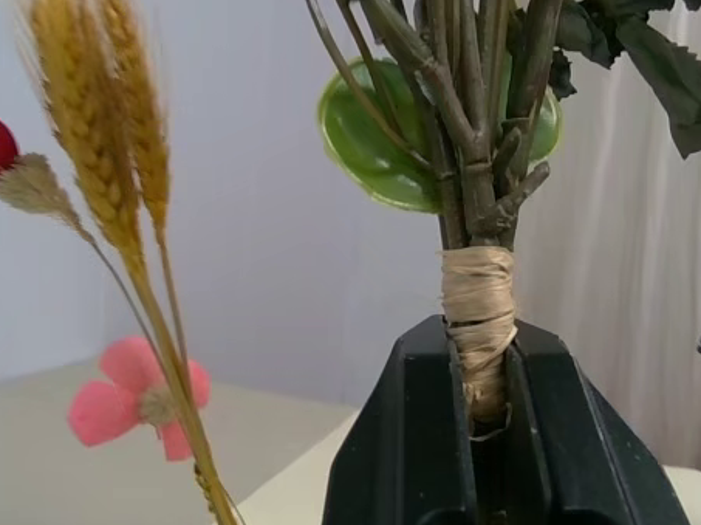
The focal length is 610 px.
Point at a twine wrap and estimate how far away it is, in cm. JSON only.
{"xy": [477, 274], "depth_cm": 8.7}
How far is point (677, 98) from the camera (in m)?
0.12
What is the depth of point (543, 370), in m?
0.08
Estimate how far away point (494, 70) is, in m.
0.09
